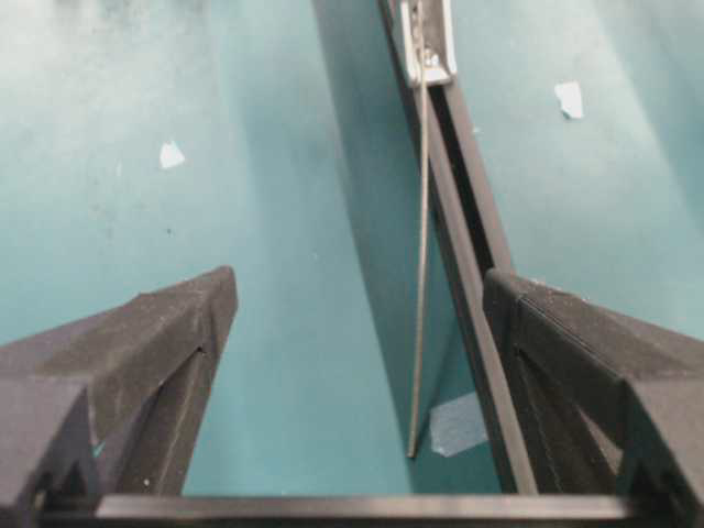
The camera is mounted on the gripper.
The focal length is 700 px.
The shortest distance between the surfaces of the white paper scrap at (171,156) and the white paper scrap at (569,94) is 16.7 centimeters.
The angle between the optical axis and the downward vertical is 24°.
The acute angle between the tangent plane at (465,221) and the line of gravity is 71°.
